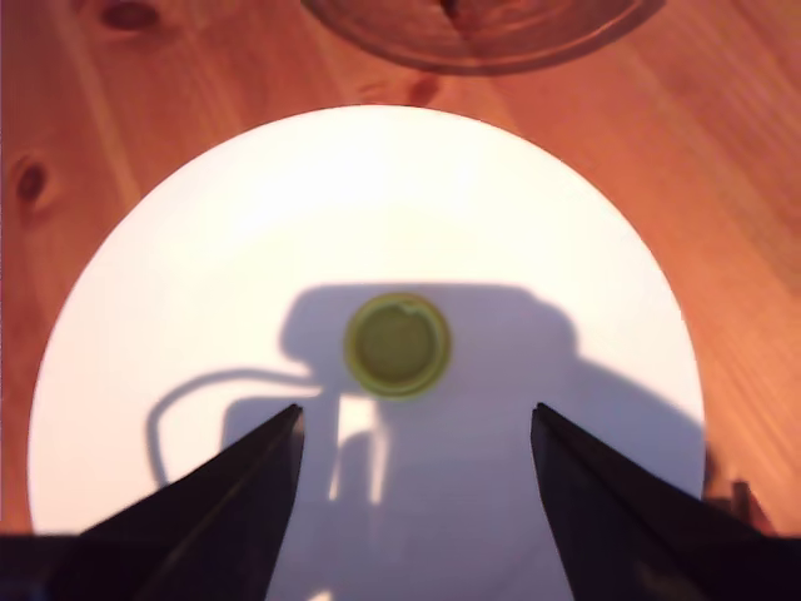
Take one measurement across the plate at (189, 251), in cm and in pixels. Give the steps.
Physical size ≈ 20.1 cm
Edges: (45, 353), (693, 353)
Apparent size = 693 - 45 = 648 px
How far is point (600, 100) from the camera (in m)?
0.22
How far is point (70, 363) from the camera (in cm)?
18.4
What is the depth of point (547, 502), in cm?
12.1
